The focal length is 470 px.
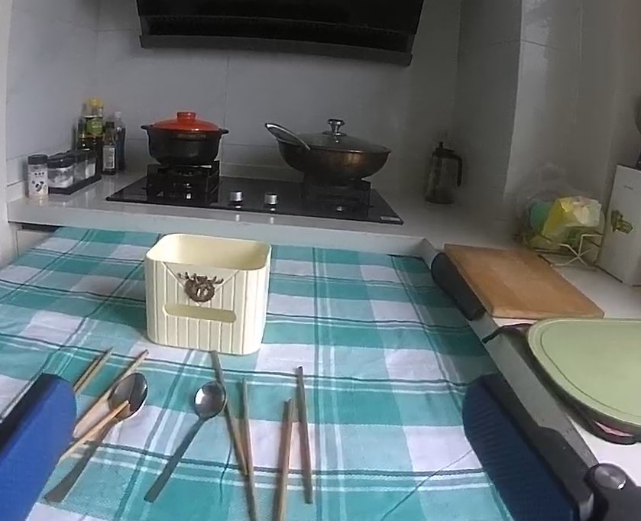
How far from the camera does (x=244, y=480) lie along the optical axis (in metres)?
0.41

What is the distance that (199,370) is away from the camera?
57.6cm

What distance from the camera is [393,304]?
84.5 cm

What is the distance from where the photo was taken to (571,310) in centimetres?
68.1

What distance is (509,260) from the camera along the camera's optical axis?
0.89 metres

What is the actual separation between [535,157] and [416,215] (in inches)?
14.59

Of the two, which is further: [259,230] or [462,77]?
[462,77]

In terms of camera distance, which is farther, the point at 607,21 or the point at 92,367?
the point at 607,21

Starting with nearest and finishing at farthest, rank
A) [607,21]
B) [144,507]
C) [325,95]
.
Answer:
[144,507] → [607,21] → [325,95]

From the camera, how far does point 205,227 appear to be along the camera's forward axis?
1.04 metres

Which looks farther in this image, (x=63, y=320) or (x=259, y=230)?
(x=259, y=230)

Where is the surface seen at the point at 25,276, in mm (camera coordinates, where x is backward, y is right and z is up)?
(-753, -547, -35)

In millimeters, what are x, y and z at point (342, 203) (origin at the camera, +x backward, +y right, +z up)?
(-1280, 61, 155)

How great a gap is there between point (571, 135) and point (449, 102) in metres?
0.54

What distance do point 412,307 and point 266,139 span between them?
0.94 m

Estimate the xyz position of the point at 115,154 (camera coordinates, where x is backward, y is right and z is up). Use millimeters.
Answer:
(-1433, -679, 352)

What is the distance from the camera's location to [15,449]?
7.4 cm

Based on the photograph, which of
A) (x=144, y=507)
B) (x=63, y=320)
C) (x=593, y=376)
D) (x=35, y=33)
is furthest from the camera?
(x=35, y=33)

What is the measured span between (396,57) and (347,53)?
0.534 feet

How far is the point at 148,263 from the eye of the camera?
587 mm

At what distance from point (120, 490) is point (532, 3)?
4.240 feet

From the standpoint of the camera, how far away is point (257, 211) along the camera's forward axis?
1.14 m

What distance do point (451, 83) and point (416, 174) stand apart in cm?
35.0
